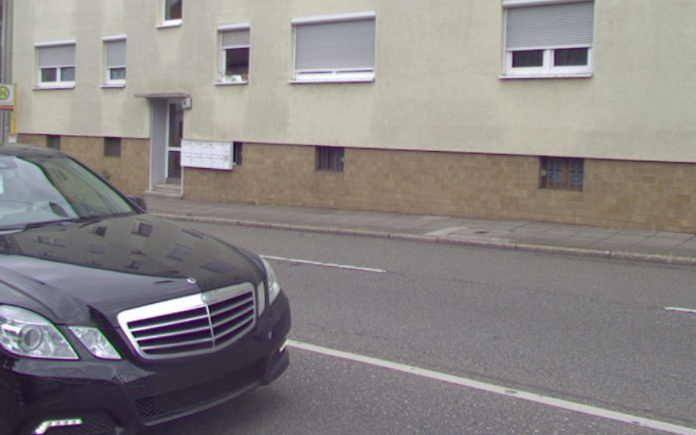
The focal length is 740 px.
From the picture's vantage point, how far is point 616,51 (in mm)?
12017

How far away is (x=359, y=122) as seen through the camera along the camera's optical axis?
1497 centimetres

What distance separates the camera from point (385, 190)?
1481cm

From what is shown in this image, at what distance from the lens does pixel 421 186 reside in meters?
14.3

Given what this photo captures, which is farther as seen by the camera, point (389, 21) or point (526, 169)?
point (389, 21)

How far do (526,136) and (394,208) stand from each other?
9.98 feet

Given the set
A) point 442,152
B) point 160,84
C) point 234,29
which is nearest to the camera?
point 442,152

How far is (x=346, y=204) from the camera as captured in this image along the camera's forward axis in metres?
15.4

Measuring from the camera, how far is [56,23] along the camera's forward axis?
20927 millimetres

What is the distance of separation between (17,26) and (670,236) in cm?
1964

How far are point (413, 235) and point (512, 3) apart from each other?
4.46 m

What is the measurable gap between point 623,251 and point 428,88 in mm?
5179

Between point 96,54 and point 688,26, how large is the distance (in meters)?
15.0

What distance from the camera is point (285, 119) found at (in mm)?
16082

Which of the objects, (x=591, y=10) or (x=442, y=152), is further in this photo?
(x=442, y=152)

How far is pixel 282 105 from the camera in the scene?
52.9 ft

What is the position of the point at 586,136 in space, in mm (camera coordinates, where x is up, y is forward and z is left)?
(1327, 12422, -3937)

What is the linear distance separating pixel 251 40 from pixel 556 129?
24.0 ft

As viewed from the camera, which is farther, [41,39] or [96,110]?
[41,39]

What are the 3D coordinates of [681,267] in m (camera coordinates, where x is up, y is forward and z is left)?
(-0.56, 9.42, -4.06)

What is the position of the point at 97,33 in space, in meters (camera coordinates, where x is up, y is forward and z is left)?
(4.98, 19.81, 7.01)

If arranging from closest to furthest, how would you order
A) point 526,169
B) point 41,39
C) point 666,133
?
1. point 666,133
2. point 526,169
3. point 41,39

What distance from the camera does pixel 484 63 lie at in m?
13.3
